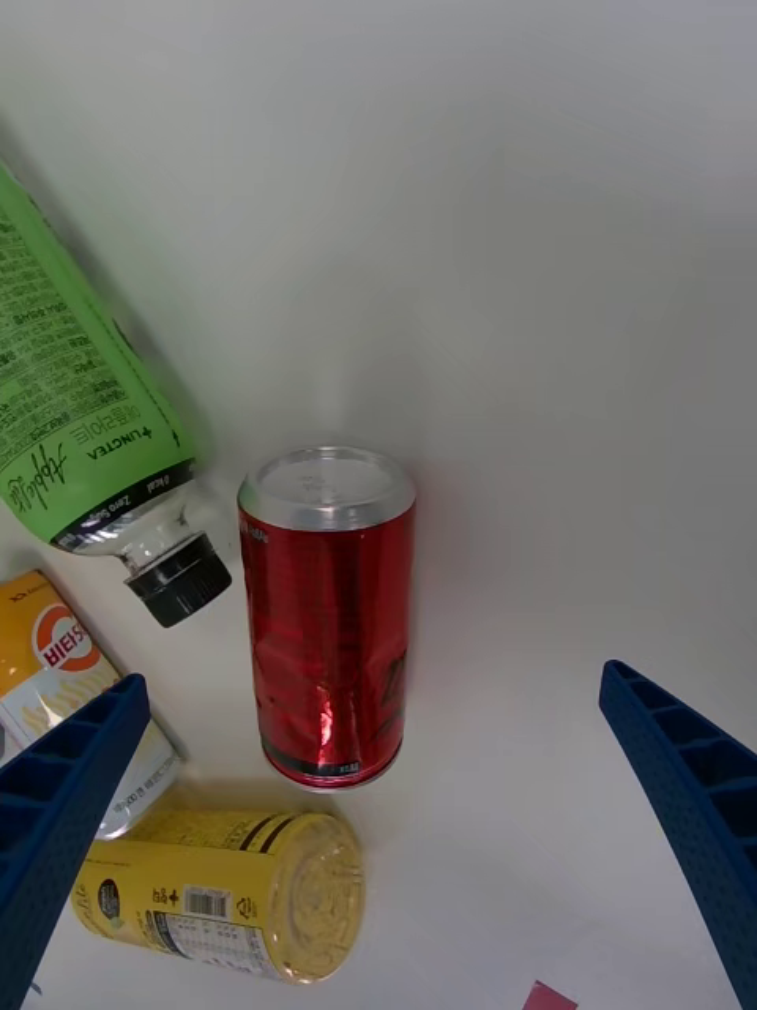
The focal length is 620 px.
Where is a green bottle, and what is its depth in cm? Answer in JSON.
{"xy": [82, 439], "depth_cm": 18.6}
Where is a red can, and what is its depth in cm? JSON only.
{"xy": [327, 559], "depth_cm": 16.2}
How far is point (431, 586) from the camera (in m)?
0.215
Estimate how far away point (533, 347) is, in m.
0.168
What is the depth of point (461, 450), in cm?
19.0
